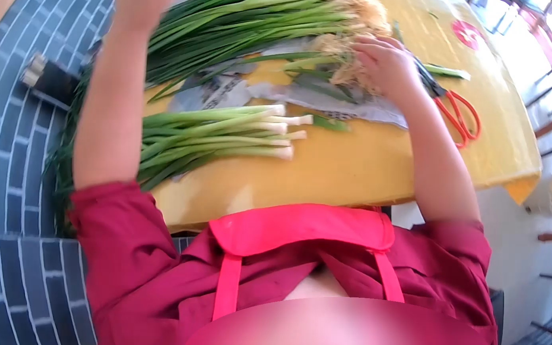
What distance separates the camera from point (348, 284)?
20.1cm

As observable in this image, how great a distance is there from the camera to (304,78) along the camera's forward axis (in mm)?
406

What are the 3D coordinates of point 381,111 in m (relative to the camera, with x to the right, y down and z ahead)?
(0.171, -0.101, 0.362)

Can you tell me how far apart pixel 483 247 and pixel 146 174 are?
554 millimetres

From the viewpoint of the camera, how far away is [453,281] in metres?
0.200

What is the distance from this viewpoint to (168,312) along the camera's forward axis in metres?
0.157

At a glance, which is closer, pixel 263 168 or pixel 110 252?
pixel 110 252

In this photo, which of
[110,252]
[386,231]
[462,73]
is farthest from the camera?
[462,73]

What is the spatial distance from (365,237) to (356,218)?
0.039 metres

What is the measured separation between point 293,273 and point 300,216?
0.080 meters

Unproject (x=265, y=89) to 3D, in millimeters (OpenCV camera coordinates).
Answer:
(-19, -140, 397)

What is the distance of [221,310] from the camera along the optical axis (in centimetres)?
17.1

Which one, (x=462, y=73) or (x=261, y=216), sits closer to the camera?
(x=261, y=216)

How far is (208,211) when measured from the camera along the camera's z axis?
498mm

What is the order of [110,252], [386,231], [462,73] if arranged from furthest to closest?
[462,73]
[386,231]
[110,252]

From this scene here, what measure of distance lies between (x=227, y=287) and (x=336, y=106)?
0.310m

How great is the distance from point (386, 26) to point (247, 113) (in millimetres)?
320

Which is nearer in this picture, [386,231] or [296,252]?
[296,252]

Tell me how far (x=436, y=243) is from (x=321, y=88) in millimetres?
305

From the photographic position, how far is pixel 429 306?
6.25 inches

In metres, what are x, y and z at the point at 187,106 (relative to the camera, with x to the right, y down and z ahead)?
(-0.174, -0.130, 0.446)

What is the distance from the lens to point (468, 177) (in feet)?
0.862

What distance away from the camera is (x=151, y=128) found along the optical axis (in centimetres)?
38.8
